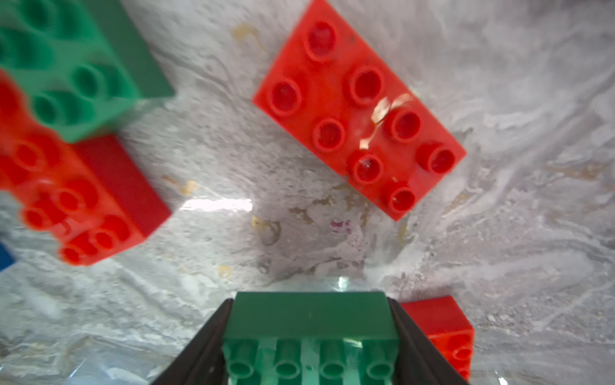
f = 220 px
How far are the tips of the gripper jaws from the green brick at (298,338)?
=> Around 21 mm.
